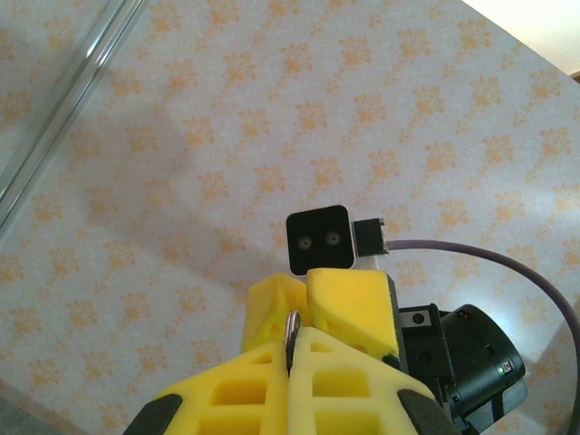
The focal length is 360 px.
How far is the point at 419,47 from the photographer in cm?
57.3

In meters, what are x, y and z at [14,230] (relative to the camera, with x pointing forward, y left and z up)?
(0.594, 0.455, -0.021)

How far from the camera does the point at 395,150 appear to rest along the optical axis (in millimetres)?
589

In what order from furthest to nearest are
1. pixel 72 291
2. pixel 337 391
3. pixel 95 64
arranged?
pixel 72 291 > pixel 95 64 > pixel 337 391

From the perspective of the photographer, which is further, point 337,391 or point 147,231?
point 147,231

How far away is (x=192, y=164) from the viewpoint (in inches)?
23.29

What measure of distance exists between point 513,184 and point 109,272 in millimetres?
698

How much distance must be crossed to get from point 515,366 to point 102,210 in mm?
594

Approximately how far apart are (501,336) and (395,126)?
427 mm

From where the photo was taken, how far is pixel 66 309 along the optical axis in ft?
1.985

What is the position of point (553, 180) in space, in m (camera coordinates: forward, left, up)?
(0.593, -0.450, 0.063)

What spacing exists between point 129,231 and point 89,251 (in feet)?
0.252

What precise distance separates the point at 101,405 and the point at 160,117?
0.507 m

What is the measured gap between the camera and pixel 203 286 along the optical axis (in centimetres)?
60.5

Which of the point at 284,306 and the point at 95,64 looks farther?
the point at 95,64

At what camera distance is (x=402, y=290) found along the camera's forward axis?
0.608 meters

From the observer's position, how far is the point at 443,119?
1.915 ft

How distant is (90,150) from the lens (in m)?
0.587

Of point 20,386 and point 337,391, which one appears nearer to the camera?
point 337,391

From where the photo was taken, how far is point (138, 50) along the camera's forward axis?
57.6cm

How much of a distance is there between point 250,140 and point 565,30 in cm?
92.4

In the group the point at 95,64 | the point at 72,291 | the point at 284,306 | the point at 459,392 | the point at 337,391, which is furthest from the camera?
the point at 72,291

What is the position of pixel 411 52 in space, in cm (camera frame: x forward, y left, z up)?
(57.4, -20.5, 27.0)
